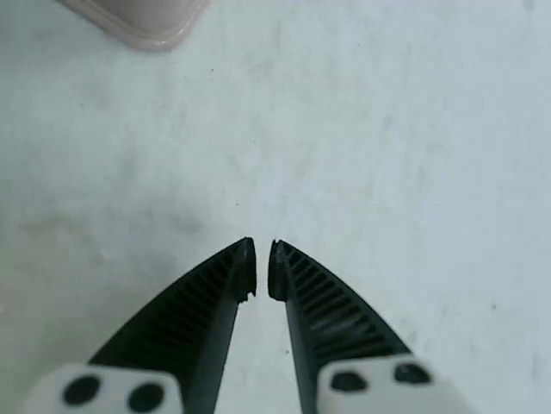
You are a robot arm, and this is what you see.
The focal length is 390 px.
The straight-line distance between the surface at (308, 267) and the surface at (52, 102) is 14.2 cm.
The straight-line distance between the surface at (477, 209) and the surface at (499, 151) is 4.9 cm.
The straight-line distance between the surface at (487, 132) and the surface at (191, 59) is 20.7 cm.
The surface at (499, 151) lies at roughly 27.7 cm from the camera.
The depth at the surface at (52, 102) is 17.7 cm.
The camera is separated from the surface at (487, 132) by 27.5 cm.
Relative to the camera, the surface at (191, 59) sits at a depth of 20.0 cm.
